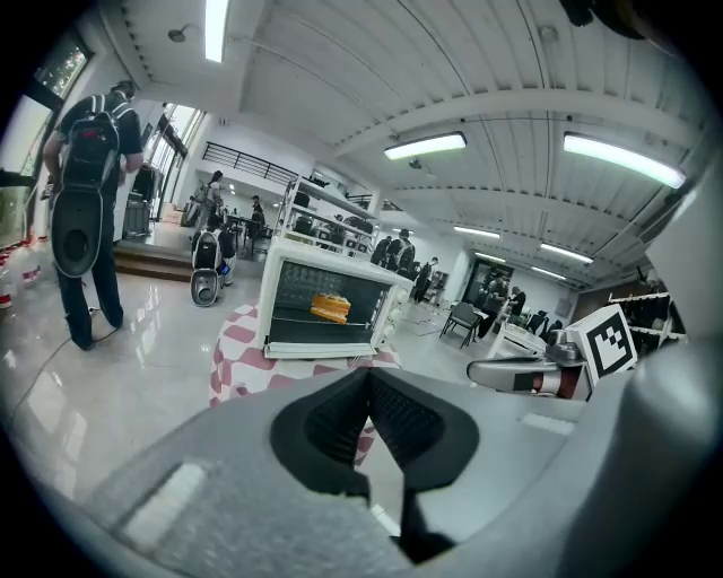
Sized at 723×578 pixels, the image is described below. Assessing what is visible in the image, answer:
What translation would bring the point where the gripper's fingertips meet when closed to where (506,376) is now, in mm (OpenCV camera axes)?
(140, 45, 25)

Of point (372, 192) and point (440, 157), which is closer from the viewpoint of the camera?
point (440, 157)

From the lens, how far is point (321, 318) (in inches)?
19.03

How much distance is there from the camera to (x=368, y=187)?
374.5 cm

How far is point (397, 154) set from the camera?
6.728 ft

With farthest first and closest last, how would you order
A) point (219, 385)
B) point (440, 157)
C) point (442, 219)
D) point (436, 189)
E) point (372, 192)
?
point (442, 219) > point (372, 192) > point (436, 189) > point (440, 157) > point (219, 385)

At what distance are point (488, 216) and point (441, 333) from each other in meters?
2.948

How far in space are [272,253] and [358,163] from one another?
12.556ft

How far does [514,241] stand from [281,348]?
5.543m

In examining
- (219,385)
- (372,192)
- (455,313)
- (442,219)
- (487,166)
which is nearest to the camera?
(219,385)

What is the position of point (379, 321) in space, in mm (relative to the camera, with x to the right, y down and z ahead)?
(45, 121, 538)

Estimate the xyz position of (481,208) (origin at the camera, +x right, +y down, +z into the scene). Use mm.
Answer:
(2584, -1667, 3172)

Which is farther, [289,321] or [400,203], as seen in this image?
[400,203]

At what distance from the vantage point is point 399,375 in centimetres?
9.6

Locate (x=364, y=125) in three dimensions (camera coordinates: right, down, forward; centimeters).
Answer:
(-1.0, -239.4, 204.1)

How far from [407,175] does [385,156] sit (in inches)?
28.10

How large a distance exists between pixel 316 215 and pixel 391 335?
2678 mm

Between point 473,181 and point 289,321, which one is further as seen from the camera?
point 473,181

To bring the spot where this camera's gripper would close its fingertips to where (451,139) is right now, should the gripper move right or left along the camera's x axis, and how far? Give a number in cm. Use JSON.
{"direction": "right", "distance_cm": 91.8}

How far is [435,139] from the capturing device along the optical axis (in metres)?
1.495

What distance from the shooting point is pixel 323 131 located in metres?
2.371

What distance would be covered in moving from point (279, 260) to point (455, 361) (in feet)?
8.387

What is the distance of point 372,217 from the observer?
355.2 cm

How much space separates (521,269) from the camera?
4046 millimetres

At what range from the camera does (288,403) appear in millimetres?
63

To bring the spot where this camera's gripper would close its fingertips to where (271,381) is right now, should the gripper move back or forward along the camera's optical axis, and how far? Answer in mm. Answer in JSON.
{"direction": "forward", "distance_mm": 204}

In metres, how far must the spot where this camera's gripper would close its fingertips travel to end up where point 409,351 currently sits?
2.220
